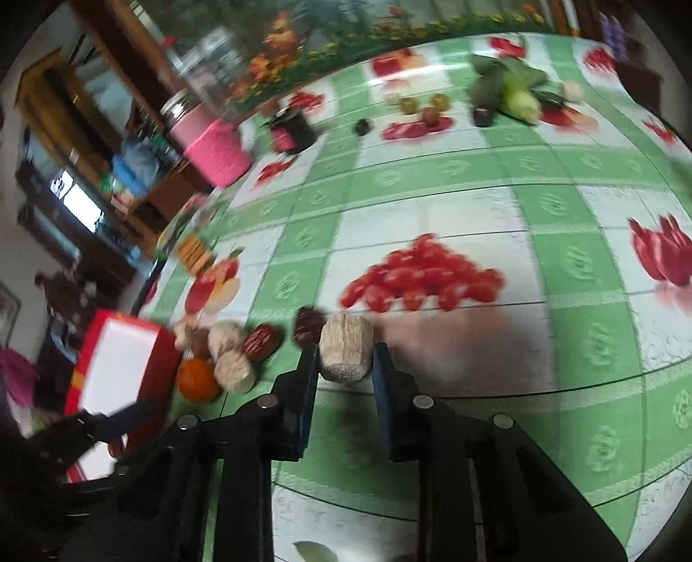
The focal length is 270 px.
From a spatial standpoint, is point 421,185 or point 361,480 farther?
point 421,185

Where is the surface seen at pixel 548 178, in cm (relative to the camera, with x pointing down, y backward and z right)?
(-8.0, -14.4, 15.5)

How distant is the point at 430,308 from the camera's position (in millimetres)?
135

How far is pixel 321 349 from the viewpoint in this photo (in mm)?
117

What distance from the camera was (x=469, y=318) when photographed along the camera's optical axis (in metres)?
0.123

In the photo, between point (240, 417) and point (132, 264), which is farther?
point (132, 264)

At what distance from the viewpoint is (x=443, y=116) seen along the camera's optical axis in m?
0.249

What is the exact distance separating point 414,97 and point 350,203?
0.253 meters

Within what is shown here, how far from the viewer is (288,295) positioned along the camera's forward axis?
0.607 feet

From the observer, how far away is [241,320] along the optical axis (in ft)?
0.631

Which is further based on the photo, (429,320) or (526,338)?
(429,320)

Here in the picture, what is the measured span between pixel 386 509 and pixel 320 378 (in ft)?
0.262

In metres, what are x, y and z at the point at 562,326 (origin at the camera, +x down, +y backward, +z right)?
(0.020, -0.097, 0.108)

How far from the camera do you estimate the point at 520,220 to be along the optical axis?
0.453 ft

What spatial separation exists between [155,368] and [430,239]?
23.6 cm

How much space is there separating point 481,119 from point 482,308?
209 millimetres

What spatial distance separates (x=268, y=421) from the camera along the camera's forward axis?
7.2 cm

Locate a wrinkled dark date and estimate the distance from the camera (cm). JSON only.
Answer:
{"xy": [307, 324], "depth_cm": 14.9}
